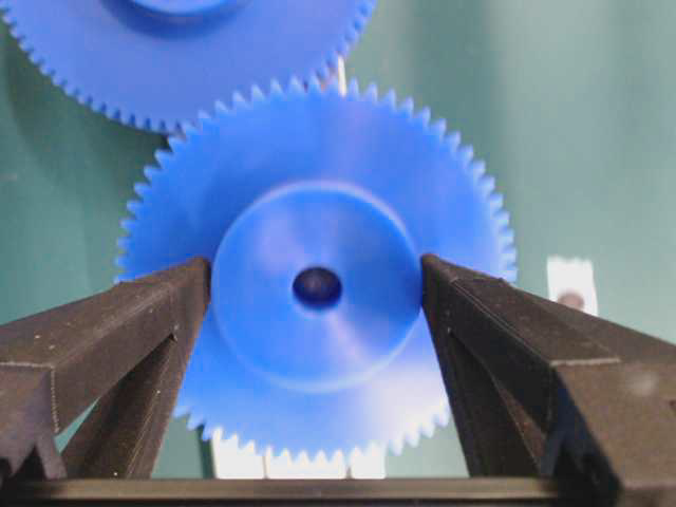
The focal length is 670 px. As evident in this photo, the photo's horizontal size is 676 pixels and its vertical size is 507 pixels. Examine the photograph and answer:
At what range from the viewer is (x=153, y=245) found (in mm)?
155

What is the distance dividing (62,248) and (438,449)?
0.139m

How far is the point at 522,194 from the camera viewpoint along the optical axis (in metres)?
0.210

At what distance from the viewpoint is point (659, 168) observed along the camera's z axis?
20.6 cm

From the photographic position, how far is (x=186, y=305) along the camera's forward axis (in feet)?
0.427

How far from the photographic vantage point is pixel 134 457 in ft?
0.353

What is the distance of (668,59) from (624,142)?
27mm

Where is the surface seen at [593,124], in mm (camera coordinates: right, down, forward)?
(82, -38, 205)

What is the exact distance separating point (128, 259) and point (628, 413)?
0.382 feet

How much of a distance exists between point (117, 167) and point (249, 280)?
0.094 meters

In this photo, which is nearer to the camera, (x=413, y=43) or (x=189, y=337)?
(x=189, y=337)

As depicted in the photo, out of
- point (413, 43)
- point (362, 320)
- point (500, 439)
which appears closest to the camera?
point (500, 439)

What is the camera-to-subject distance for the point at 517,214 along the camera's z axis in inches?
8.35

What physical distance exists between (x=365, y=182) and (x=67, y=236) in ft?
0.390

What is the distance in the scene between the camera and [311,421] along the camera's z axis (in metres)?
0.156

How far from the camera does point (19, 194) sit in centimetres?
22.0

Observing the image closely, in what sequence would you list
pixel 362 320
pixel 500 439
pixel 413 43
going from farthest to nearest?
pixel 413 43 → pixel 362 320 → pixel 500 439

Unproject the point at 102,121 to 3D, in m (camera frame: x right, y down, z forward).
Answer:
(-0.071, -0.041, 0.215)

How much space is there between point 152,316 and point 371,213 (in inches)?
2.11

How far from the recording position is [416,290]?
0.147m

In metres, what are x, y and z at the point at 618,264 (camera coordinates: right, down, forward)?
(0.093, 0.005, 0.213)

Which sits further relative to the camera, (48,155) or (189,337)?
(48,155)
